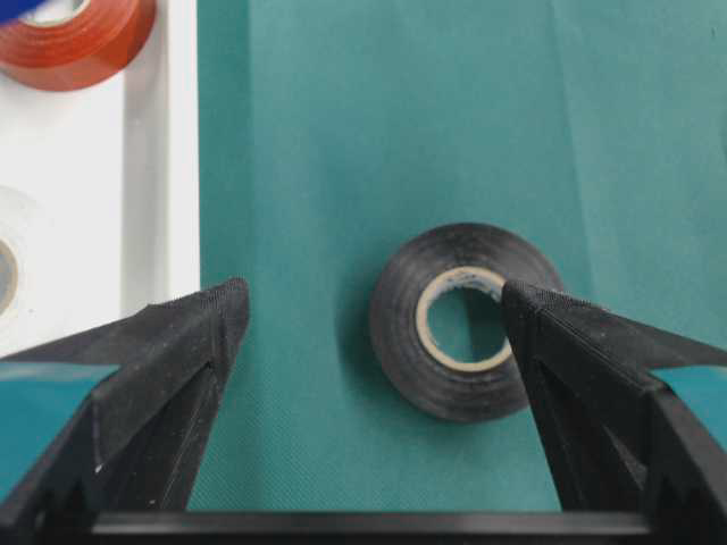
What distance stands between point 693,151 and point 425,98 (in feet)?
0.36

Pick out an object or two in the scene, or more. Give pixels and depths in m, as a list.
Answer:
- black roll (466,321): 0.271 m
- green cloth (398,114): 0.297 m

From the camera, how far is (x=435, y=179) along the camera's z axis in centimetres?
28.8

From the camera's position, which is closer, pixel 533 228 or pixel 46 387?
pixel 46 387

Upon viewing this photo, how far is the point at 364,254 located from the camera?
280 millimetres

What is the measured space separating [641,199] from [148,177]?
0.20 m

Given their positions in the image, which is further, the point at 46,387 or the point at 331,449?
the point at 331,449

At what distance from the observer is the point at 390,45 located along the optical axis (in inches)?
12.04

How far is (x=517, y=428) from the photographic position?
25.9 centimetres

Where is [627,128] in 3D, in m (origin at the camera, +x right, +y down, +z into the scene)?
(0.111, -0.056, 0.290)

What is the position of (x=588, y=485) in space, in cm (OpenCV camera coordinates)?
(4.1, 3.7, 12.4)

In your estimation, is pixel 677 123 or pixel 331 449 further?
pixel 677 123

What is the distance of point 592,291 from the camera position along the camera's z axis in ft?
0.89

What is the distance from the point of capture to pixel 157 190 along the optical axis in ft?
0.95

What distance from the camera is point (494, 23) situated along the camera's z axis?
307 mm

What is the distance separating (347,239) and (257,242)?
0.04 metres

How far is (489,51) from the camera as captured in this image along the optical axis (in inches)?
11.93

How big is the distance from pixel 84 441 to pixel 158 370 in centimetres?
2.4
